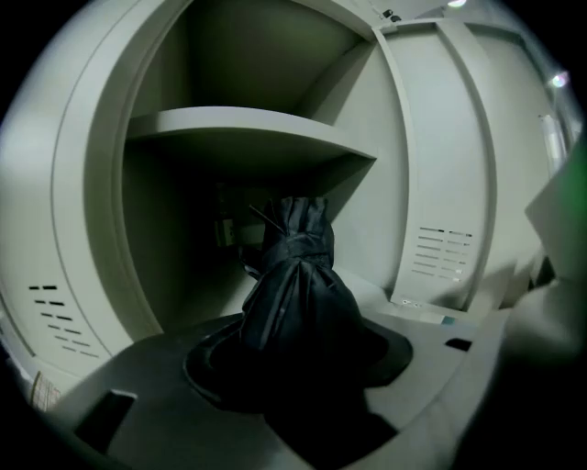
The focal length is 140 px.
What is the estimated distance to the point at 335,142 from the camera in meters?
0.12

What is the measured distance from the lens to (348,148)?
0.14m

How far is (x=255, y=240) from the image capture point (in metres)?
0.45

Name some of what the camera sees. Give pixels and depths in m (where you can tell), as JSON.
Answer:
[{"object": "umbrella", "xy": [294, 295]}, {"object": "open door", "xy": [448, 184]}, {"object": "inner shelf", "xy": [248, 125], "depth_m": 0.090}]

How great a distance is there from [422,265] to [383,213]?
86 mm

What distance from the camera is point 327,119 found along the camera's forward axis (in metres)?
0.23

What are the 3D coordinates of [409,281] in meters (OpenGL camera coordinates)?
(0.154, -0.062, -0.150)

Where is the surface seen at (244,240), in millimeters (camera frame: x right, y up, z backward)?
(-165, -18, -436)

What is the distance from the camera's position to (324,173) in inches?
10.82

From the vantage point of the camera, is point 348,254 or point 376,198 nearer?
point 376,198

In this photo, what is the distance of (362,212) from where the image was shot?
0.662 ft

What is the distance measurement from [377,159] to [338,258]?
187 mm

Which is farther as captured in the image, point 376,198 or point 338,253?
point 338,253

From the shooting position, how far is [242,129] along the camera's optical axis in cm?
9.2

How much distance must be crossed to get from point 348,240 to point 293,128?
7.69 inches

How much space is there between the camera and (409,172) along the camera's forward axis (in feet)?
0.41

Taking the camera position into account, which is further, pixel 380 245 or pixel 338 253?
pixel 338 253

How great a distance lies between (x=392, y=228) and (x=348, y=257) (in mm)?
102
